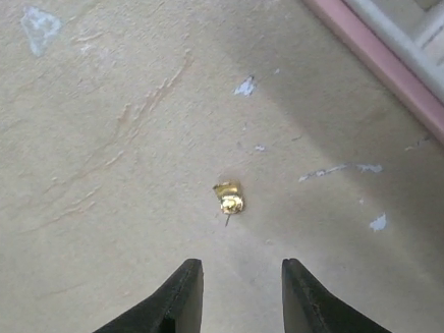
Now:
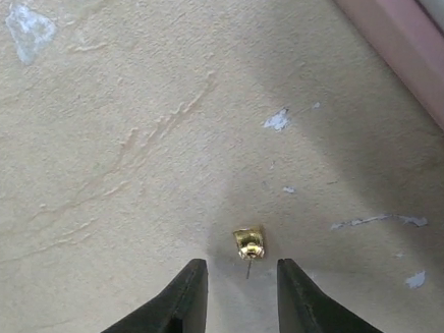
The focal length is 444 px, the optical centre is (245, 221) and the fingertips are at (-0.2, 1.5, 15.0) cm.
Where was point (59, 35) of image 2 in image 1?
[63, 29]
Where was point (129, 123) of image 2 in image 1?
[123, 100]
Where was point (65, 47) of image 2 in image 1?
[69, 39]
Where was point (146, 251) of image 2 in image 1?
[142, 213]
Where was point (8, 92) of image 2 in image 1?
[24, 81]
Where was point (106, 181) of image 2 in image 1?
[106, 153]
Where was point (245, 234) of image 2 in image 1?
[225, 189]
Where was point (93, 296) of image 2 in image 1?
[99, 260]
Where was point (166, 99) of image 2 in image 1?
[152, 76]
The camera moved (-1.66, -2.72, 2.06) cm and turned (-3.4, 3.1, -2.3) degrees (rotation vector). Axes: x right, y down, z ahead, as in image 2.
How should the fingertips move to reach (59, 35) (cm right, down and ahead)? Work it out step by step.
Match in image 1: (63, 29)
Lens distortion: small
Without the rotation = (63, 29) rotated by (3.4, -3.1, 2.3) degrees = (37, -16)
Shift in y = -16 − 35 = -51 px
Pixels from centre = -16 − 221 = -237 px
Depth = (focal length × move down − pixels from centre × move ahead) / shift = (444 × (-2.72) − (-237) × 2.06) / (-51) = (-1207.68 − (-488.22)) / (-51) = -719.46 / (-51) = 14.1 cm
Right of the camera = (x − centre x) × depth / focal length = (59 − 245) × 14.1 / 444 = -5.9 cm
Down from the camera = (y − centre y) × depth / focal length = (35 − 221) × 14.1 / 444 = -5.9 cm
Offset = (right, down, depth) − fingertips = (-5.9, -5.9, 14.1) − (-0.2, 1.5, 15.0) = (-5.7, -7.4, -0.9) cm
Is that point where the fingertips would close? no
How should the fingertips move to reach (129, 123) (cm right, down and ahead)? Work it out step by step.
Match in image 1: (123, 100)
Lens distortion: small
Without the rotation = (123, 100) rotated by (3.4, -3.1, 2.3) degrees = (100, 63)
Shift in y = 63 − 123 = -60 px
Pixels from centre = 63 − 221 = -158 px
Depth = (focal length × move down − pixels from centre × move ahead) / shift = (444 × (-2.72) − (-158) × 2.06) / (-60) = (-1207.68 − (-325.48)) / (-60) = -882.2 / (-60) = 14.7 cm
Right of the camera = (x − centre x) × depth / focal length = (129 − 245) × 14.7 / 444 = -3.8 cm
Down from the camera = (y − centre y) × depth / focal length = (123 − 221) × 14.7 / 444 = -3.2 cm
Offset = (right, down, depth) − fingertips = (-3.8, -3.2, 14.7) − (-0.2, 1.5, 15.0) = (-3.6, -4.7, -0.3) cm
Is that point where the fingertips would close? no
